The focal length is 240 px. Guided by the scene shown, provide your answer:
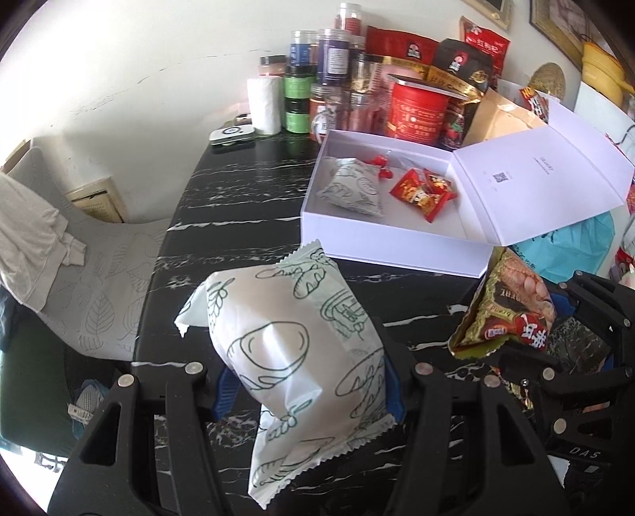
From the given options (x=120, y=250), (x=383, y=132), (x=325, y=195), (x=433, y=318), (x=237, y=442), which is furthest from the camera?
(x=120, y=250)

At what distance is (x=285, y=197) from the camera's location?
1.164 ft

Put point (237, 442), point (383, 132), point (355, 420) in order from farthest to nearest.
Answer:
point (383, 132) → point (237, 442) → point (355, 420)

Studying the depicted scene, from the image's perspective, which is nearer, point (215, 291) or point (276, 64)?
point (215, 291)

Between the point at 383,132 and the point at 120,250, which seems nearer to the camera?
the point at 383,132

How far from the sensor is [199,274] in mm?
266

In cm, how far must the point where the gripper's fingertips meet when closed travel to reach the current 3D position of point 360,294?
13.3

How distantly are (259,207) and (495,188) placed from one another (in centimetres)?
34.3

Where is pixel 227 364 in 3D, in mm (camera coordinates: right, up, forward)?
(-32, -42, 84)

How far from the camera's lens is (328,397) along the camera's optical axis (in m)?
0.076

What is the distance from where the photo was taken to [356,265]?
10.89 inches

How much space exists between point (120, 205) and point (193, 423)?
989 mm

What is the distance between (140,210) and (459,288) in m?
0.988

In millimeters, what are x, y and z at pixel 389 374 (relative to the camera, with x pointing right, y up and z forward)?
(32, -47, 85)

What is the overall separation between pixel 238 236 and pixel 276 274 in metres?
0.220

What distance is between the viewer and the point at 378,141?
38.3 centimetres

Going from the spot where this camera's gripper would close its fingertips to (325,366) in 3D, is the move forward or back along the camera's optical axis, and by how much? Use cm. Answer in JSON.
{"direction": "back", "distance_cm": 5.1}

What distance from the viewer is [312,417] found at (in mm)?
74

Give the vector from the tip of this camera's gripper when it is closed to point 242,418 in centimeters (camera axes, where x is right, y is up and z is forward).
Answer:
(-5.9, -10.6, 4.1)

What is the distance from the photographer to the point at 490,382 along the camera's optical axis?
0.206 ft

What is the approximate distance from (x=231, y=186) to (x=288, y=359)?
1.160ft

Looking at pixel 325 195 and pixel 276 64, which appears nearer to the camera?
pixel 325 195

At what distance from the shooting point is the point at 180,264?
275 millimetres

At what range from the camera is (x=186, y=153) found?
0.629 m

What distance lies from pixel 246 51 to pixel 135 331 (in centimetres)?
76.9

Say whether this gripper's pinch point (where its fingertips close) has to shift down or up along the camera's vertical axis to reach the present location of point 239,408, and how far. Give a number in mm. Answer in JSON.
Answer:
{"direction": "down", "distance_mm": 99}

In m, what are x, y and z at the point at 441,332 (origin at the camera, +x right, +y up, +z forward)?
(0.138, -0.080, 0.223)
